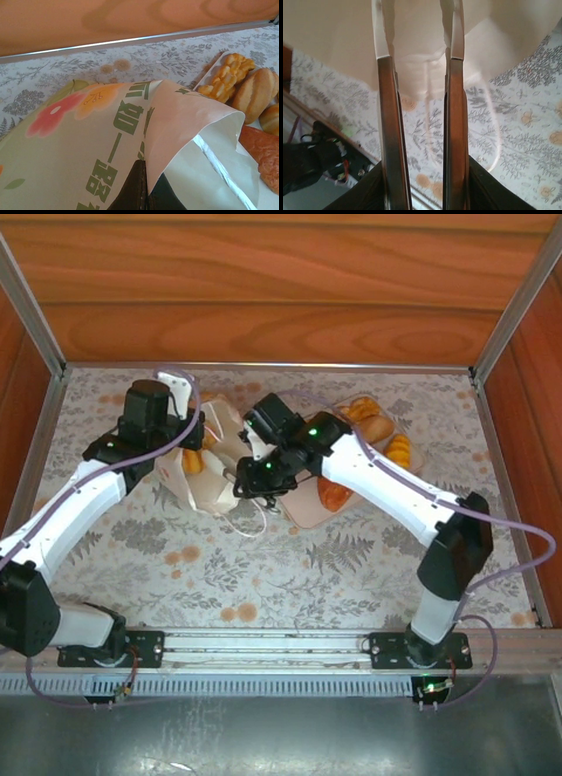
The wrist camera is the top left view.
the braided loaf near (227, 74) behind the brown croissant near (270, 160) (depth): 118 millimetres
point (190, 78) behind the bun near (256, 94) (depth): 68 millimetres
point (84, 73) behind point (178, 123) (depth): 325 millimetres
